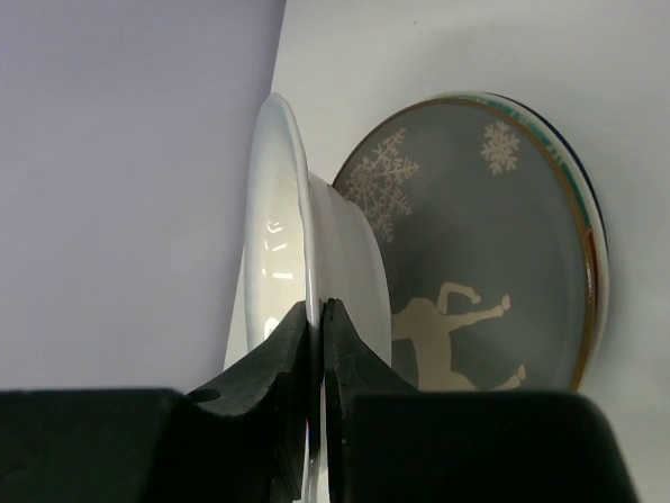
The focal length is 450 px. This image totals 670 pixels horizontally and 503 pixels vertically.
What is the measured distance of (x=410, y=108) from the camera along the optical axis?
245mm

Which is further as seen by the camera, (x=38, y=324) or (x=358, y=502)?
(x=38, y=324)

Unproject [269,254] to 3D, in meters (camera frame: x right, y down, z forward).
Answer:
(-0.039, 0.002, 0.262)

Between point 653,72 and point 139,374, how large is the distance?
24.30 inches

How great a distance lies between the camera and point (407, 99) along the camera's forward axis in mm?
323

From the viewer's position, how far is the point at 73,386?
21.81 inches

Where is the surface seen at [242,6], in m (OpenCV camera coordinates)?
(-0.109, -0.288, 0.519)

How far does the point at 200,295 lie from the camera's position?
0.602 metres

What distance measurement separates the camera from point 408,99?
1.056 ft

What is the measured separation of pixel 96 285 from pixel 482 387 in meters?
0.487

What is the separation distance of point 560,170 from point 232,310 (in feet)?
1.736

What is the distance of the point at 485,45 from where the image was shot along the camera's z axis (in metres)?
0.267

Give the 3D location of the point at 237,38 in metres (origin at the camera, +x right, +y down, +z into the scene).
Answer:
(-0.116, -0.253, 0.528)

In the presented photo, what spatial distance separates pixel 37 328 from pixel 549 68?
22.51 inches

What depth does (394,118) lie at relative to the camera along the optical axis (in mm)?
256

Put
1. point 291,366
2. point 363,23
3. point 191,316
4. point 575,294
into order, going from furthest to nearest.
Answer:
1. point 191,316
2. point 363,23
3. point 575,294
4. point 291,366

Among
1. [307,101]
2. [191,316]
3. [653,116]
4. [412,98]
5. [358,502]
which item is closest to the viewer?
[358,502]

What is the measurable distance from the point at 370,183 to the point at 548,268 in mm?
135

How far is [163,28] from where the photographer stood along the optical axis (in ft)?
1.597

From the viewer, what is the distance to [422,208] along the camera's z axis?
25.0 centimetres

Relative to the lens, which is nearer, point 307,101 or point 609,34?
point 609,34

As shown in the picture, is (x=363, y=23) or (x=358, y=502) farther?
(x=363, y=23)

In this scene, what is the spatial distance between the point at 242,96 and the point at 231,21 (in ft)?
0.273
